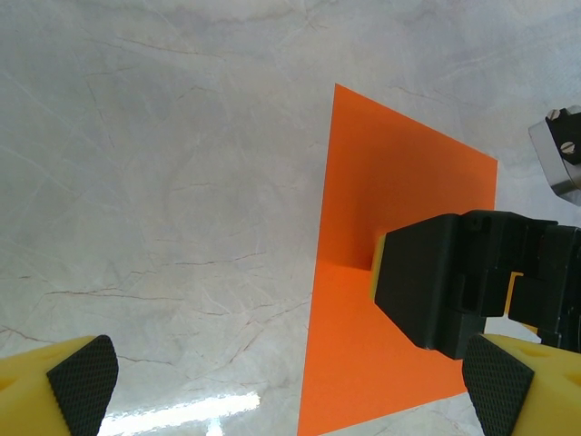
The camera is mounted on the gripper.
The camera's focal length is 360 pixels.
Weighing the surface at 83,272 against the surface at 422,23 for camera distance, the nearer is the surface at 83,272.
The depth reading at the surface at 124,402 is 0.138 m.
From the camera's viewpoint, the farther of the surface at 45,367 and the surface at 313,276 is the surface at 313,276.
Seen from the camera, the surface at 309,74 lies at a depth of 0.189 m.
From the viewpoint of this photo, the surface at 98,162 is 0.132 m away.
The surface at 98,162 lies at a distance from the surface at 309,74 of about 0.114 m.
